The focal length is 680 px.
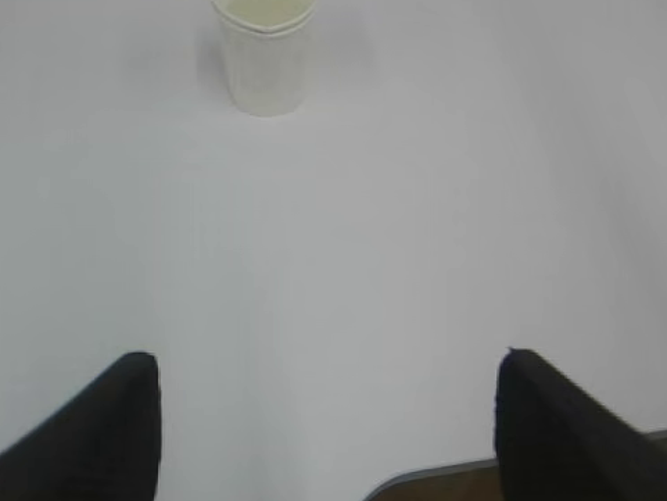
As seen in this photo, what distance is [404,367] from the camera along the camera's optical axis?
0.37 m

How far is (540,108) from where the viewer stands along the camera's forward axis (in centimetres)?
49.0

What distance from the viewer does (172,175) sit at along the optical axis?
432 millimetres

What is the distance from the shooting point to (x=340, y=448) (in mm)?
346

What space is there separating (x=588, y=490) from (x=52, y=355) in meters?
0.33

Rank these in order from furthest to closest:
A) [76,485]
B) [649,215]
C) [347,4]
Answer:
[347,4], [649,215], [76,485]

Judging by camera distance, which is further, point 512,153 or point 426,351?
point 512,153

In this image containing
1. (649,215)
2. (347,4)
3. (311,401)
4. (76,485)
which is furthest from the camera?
(347,4)

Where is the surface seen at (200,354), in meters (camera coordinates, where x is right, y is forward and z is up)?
(-0.072, 0.368, -0.056)

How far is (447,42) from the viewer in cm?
52.3

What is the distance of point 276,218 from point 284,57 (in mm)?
100

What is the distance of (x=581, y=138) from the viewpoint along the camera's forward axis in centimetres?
47.6

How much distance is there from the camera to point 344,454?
1.130 feet

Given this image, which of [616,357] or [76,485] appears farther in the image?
[616,357]

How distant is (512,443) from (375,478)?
24.1 cm

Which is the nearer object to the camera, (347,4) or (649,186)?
(649,186)

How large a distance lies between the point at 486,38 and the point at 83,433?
501 millimetres

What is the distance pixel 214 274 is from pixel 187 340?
0.143ft

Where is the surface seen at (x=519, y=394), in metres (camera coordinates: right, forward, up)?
(0.029, 0.108, -0.022)

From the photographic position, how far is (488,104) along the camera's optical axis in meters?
0.49

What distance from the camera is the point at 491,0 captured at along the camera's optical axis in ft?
1.82

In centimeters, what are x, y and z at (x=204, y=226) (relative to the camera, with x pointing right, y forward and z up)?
(-7.9, 41.3, 1.4)

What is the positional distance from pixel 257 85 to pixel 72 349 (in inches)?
7.74
